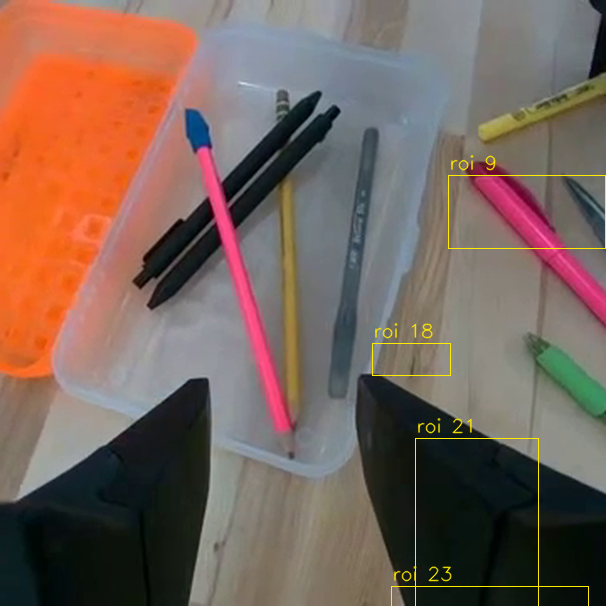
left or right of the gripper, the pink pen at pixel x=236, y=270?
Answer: left
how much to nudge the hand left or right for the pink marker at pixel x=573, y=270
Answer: 14.8 cm right
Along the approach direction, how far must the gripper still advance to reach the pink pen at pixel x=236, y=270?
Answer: 15.4 cm
